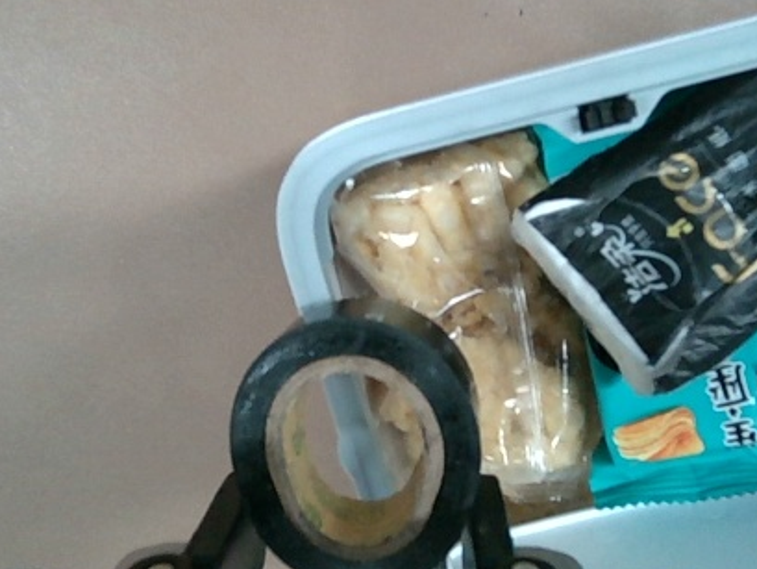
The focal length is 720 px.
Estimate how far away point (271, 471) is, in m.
0.141
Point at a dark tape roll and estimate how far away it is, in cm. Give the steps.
Pixel: (348, 543)
Edges: (232, 443), (478, 443)
Size in the image = 478 − 232 = 246 px
Real size ≈ 4.8 cm
Distance = focal length × real size / size in the image = 720 × 4.8 / 246 = 14.0 cm
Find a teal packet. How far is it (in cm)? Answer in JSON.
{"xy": [730, 432], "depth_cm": 18.9}
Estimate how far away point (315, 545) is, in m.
0.142
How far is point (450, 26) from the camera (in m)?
0.254
